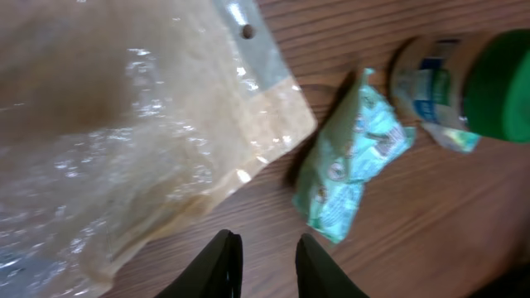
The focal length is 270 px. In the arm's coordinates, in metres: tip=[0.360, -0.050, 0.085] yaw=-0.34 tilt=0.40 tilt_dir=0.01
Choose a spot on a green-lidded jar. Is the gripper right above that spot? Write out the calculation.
Green-lidded jar: at (497, 83)
Where the gripper would land: (217, 168)
Offset right in the picture ≈ 0.145 m
Offset up in the picture ≈ 0.052 m
Picture right, in the arm's axes = (cos(yaw), sin(yaw)) = (cos(-0.34), sin(-0.34)) = (0.943, -0.333)
Picture up, in the arm's axes = (-sin(yaw), cos(yaw)) = (0.333, 0.943)
Move = offset right × picture right + offset up × picture up = 0.145 × (0.943, -0.333) + 0.052 × (0.333, 0.943) = (0.154, 0.001) m
New position = tip + move = (0.360, -0.050) + (0.154, 0.001) = (0.514, -0.049) m
Distance to move = √(0.154² + 0.001²) = 0.154 m
Lined up (within 0.02 m)? 0.154 ≥ 0.02, so no
